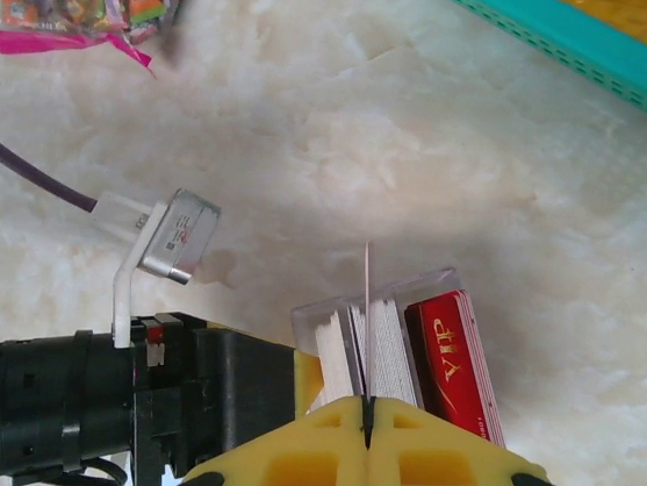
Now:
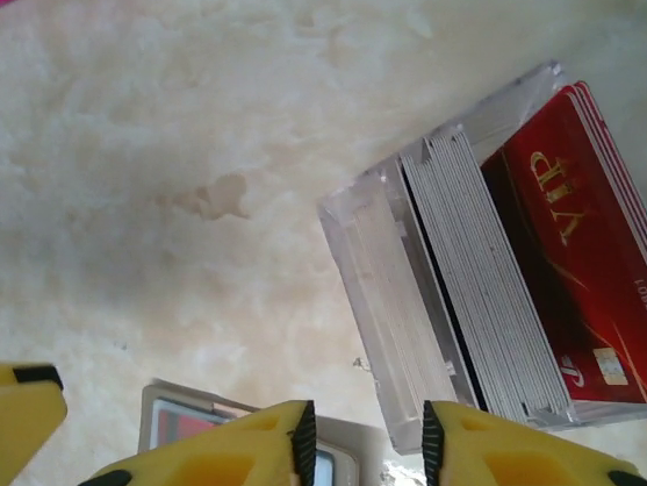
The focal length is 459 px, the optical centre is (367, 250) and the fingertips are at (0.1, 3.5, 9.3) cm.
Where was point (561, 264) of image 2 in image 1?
[444, 390]
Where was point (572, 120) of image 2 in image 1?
[456, 312]
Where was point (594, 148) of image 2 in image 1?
[465, 334]
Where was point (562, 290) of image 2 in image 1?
[442, 406]
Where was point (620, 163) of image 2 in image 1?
[479, 348]
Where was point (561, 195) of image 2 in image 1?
[448, 351]
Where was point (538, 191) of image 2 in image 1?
[436, 342]
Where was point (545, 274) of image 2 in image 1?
[434, 392]
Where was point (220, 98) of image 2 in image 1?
[224, 186]
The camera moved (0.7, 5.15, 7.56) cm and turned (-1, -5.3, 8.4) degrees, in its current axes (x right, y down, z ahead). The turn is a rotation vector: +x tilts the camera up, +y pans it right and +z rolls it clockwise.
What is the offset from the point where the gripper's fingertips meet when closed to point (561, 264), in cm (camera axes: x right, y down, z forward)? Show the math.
In image 1: (444, 390)
Lens distortion: small
Corrected for the turn = (444, 390) rotated by (1, 5.3, -8.4) degrees = (507, 368)
Parallax in y = 368 - 264 = 104 px
Pixels from centre = 368 - 250 = 118 px
Depth = (focal length · move down - pixels from centre · move ahead) / parallax = (459 · 5.15 - 118 · 7.56) / 104 = (2363.85 - 892.08) / 104 = 1471.77 / 104 = 14.2 cm
Right of the camera = (x - centre x) · depth / focal length = (561 - 367) · 14.2 / 459 = 6.0 cm
Down from the camera = (y - centre y) · depth / focal length = (264 - 250) · 14.2 / 459 = 0.4 cm
From the fingertips = (right, down, depth) - fingertips = (6.0, 0.4, 14.2) - (0.1, 3.5, 9.3) = (5.9, -3.1, 4.9) cm
If I closed now, would that point be between the fingertips? no
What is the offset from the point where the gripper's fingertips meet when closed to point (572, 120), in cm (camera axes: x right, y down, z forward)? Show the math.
In image 1: (456, 312)
Lens distortion: small
Corrected for the turn = (456, 312) rotated by (1, 5.3, -8.4) degrees = (508, 288)
Parallax in y = 288 - 120 = 168 px
Pixels from centre = 288 - 250 = 38 px
Depth = (focal length · move down - pixels from centre · move ahead) / parallax = (459 · 5.15 - 38 · 7.56) / 168 = (2363.85 - 287.28) / 168 = 2076.57 / 168 = 12.4 cm
Right of the camera = (x - centre x) · depth / focal length = (572 - 367) · 12.4 / 459 = 5.5 cm
Down from the camera = (y - centre y) · depth / focal length = (120 - 250) · 12.4 / 459 = -3.5 cm
From the fingertips = (right, down, depth) - fingertips = (5.5, -3.5, 12.4) - (0.1, 3.5, 9.3) = (5.4, -7.0, 3.1) cm
If I closed now, would that point be between the fingertips? no
